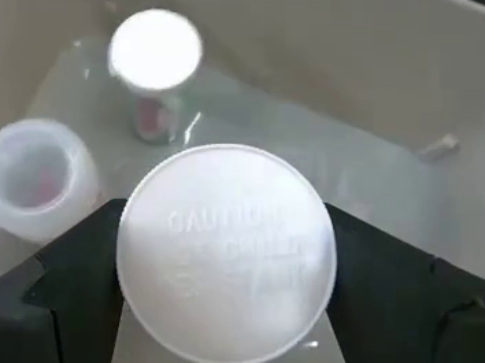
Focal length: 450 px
### Is the white bin at x=406, y=62 neither right of the centre nor in the exact middle of the photo?
no

### Rotating the image by a half turn, which half holds the white bin at x=406, y=62, left or right?
left

